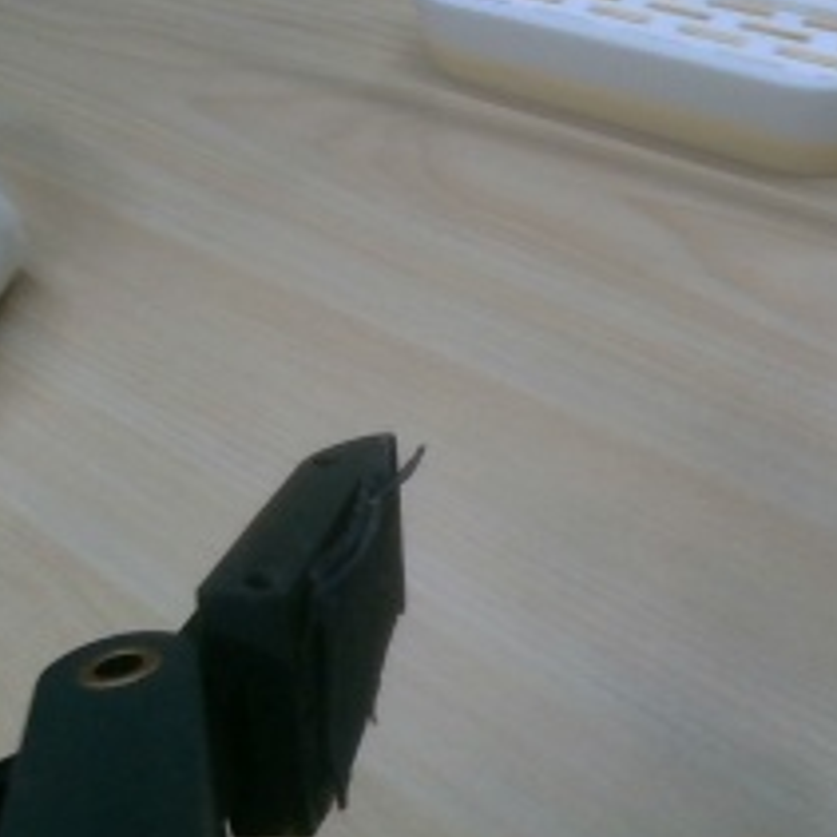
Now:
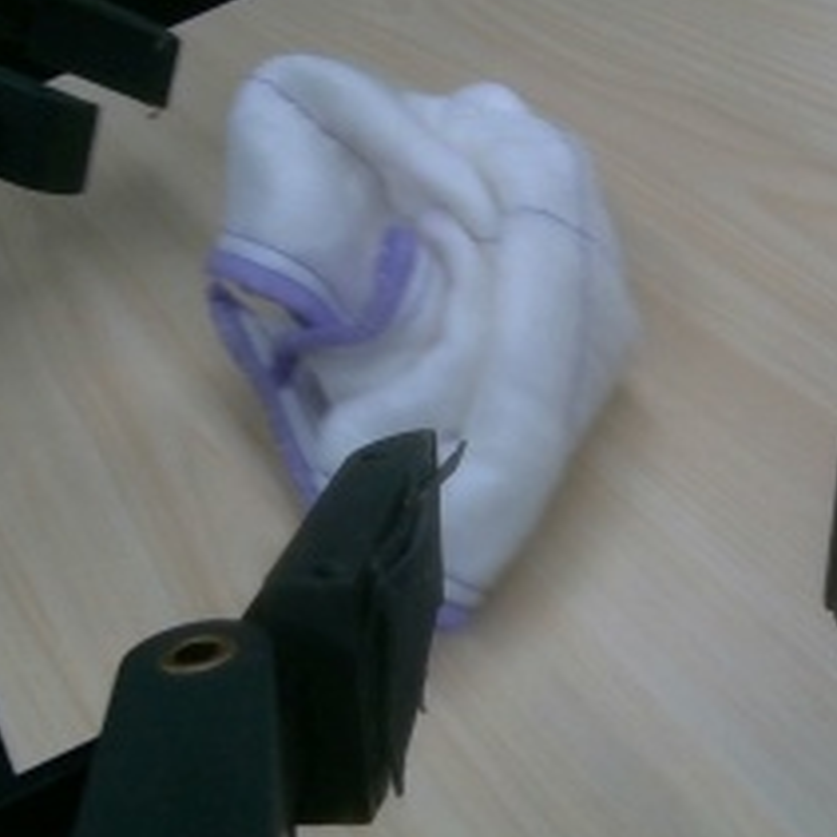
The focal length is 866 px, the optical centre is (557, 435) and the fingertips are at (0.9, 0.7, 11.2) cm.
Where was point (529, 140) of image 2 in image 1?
out of view
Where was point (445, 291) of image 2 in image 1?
out of view
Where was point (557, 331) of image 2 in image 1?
out of view
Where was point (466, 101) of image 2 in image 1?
out of view
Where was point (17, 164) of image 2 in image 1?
out of view
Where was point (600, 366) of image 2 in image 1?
out of view
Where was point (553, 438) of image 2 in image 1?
out of view
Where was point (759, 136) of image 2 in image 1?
[199, 52]
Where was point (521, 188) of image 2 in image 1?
out of view
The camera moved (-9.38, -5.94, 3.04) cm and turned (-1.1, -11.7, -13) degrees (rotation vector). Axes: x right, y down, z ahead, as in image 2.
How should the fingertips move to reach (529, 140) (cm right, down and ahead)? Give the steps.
Same point in image 1: out of view, so can't triangulate
Depth ≈ 19.8 cm
Right of the camera = (x - centre x) × depth / focal length = (529 - 557) × 19.8 / 866 = -0.6 cm
Down from the camera = (y - centre y) × depth / focal length = (140 - 435) × 19.8 / 866 = -6.7 cm
From the fingertips = (right, down, depth) - fingertips = (-0.6, -6.7, 19.8) - (0.9, 0.7, 11.2) = (-1.5, -7.4, 8.6) cm
Between the fingers? no
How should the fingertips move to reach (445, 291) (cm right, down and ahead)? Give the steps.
Same point in image 1: out of view, so can't triangulate
Depth ≈ 18.3 cm
Right of the camera = (x - centre x) × depth / focal length = (445 - 557) × 18.3 / 866 = -2.4 cm
Down from the camera = (y - centre y) × depth / focal length = (291 - 435) × 18.3 / 866 = -3.0 cm
From the fingertips = (right, down, depth) - fingertips = (-2.4, -3.0, 18.3) - (0.9, 0.7, 11.2) = (-3.3, -3.7, 7.1) cm
Between the fingers? no
